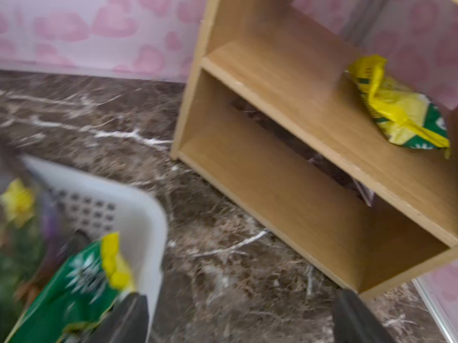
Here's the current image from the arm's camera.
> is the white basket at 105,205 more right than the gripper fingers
No.
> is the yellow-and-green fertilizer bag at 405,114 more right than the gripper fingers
Yes.
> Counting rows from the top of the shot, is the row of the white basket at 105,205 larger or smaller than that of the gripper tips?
Smaller.
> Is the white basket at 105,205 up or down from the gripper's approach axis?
Down.
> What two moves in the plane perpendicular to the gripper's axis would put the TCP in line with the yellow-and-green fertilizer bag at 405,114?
Right by 17.9 centimeters; down by 2.0 centimeters.
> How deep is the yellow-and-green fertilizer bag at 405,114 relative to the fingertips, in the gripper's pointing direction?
22.8 centimeters.
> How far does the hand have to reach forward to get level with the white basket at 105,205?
14.5 centimeters.
